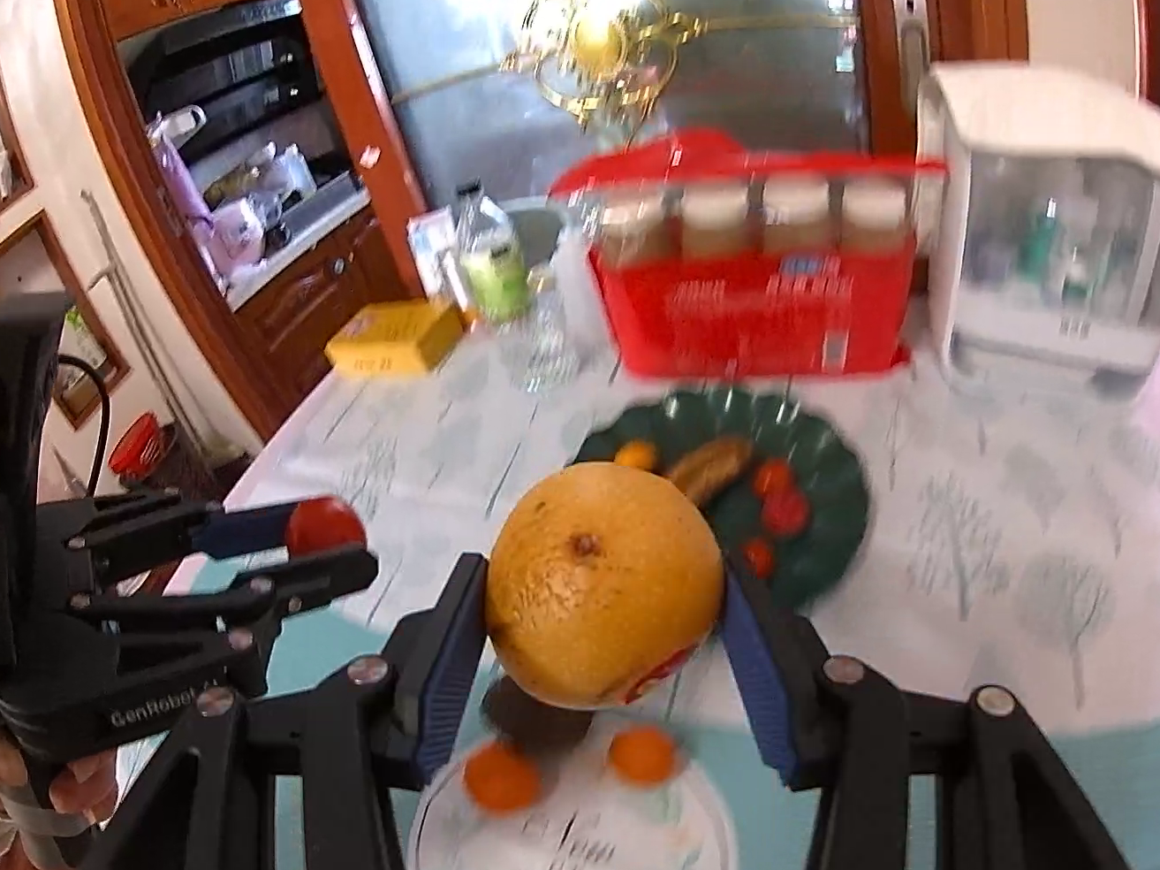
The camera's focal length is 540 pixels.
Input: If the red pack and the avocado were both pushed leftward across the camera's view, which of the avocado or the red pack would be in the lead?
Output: the avocado
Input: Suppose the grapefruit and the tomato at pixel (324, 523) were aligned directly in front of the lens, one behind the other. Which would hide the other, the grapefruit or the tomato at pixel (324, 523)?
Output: the grapefruit
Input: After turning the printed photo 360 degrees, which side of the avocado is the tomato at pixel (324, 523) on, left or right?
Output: left
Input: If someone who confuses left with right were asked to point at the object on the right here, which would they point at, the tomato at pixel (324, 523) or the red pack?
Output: the tomato
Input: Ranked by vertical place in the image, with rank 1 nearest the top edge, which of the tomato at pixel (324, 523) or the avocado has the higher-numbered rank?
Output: the avocado
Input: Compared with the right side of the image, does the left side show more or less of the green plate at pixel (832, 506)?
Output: less
